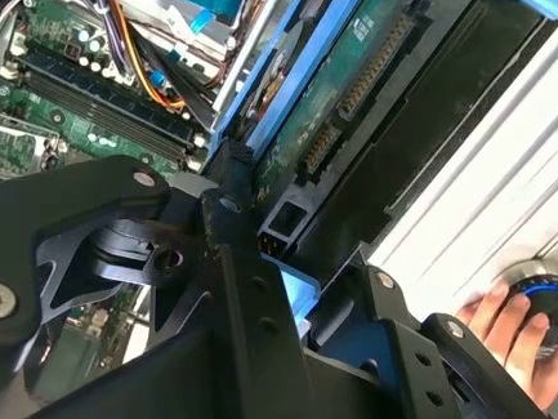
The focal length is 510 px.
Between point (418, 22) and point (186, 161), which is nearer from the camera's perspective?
point (418, 22)

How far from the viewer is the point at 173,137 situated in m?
0.385

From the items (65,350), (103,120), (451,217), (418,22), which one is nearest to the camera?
(418,22)

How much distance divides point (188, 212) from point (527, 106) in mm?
366

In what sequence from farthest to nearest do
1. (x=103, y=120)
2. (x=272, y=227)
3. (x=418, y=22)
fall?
1. (x=103, y=120)
2. (x=272, y=227)
3. (x=418, y=22)

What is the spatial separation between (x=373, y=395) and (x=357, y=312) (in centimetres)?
3.0

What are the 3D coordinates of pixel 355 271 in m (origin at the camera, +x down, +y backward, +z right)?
(0.016, -0.129, 0.019)

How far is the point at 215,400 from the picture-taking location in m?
0.073

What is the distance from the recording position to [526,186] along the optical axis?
1.447 ft

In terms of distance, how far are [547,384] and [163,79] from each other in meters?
0.431

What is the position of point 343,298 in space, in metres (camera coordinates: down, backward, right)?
(0.022, -0.127, 0.016)

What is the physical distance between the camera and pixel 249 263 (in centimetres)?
9.7

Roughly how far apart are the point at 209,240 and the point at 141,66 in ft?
0.819

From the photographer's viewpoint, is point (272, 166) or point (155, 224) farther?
point (272, 166)

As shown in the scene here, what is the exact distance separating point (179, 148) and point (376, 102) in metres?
0.298

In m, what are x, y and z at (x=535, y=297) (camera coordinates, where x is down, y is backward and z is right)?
(0.077, -0.459, 0.224)

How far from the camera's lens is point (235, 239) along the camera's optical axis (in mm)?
109

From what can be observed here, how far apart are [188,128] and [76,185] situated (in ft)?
0.952

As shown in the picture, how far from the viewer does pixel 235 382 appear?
7.1 centimetres

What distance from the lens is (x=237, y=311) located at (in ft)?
0.273

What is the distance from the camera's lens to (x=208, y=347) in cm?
8.2

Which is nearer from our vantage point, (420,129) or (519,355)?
(420,129)

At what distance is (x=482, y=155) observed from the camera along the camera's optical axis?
42.7cm
